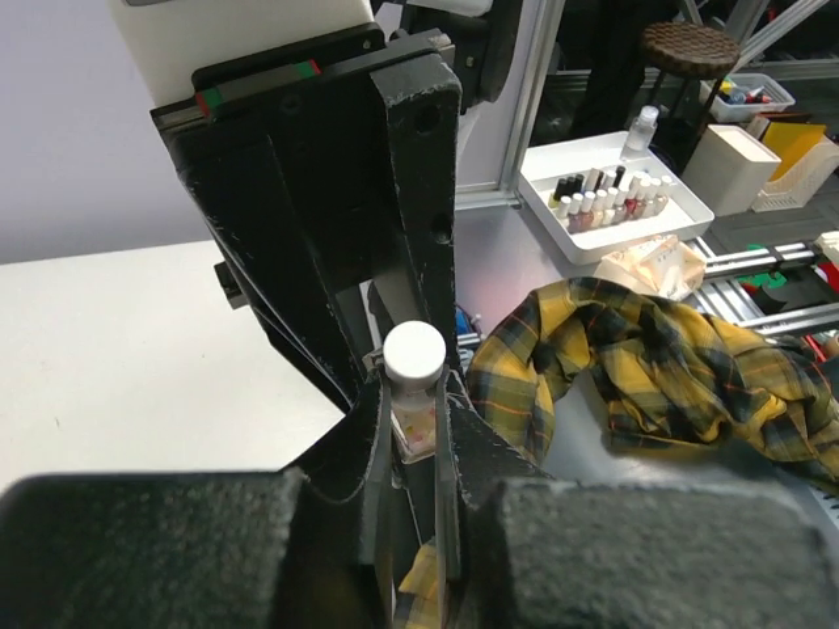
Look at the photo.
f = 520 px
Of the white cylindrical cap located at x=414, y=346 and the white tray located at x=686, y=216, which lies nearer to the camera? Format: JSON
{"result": "white cylindrical cap"}
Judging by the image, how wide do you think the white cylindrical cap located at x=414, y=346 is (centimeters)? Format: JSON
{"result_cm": 1.6}
